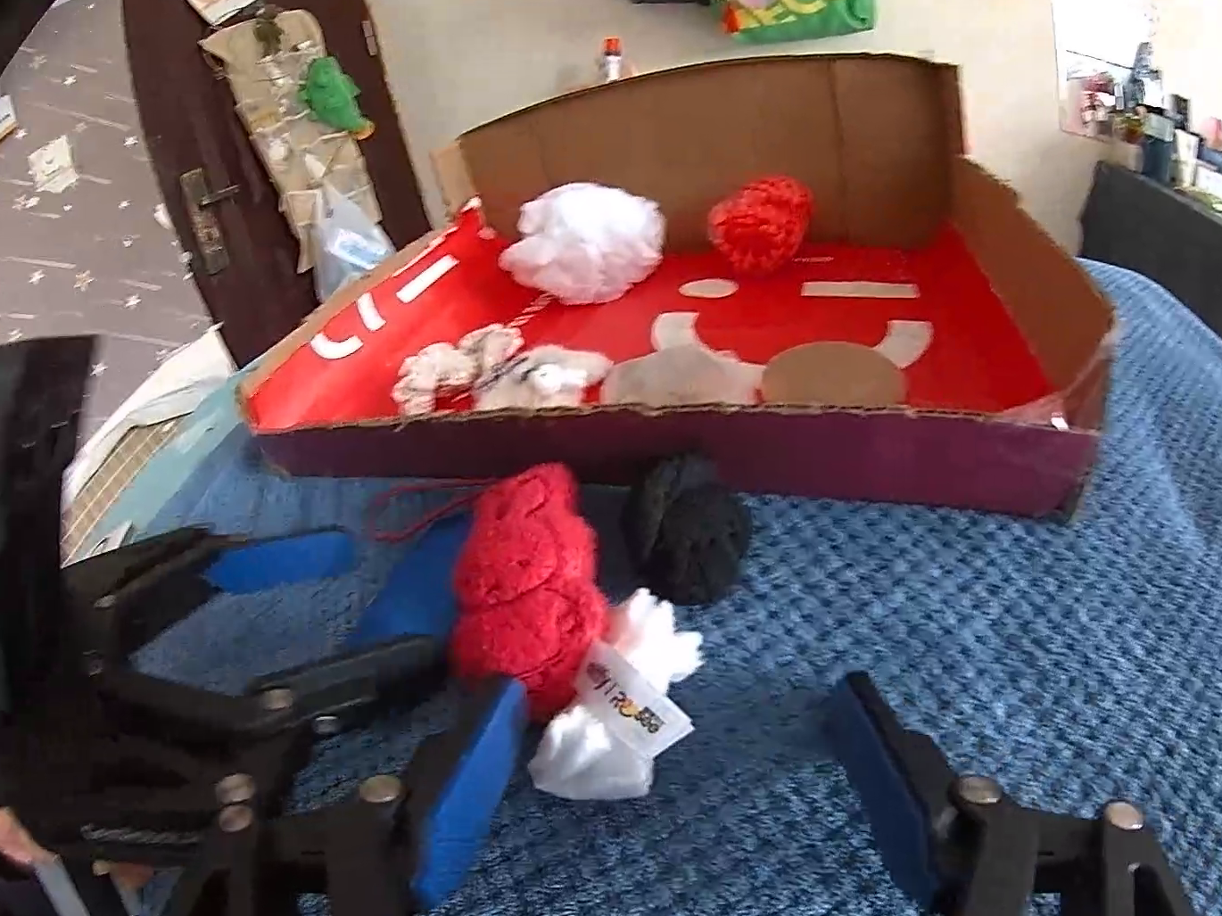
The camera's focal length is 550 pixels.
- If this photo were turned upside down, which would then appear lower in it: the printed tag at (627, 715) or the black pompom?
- The black pompom.
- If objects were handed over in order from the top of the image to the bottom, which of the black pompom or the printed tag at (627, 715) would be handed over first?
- The black pompom.
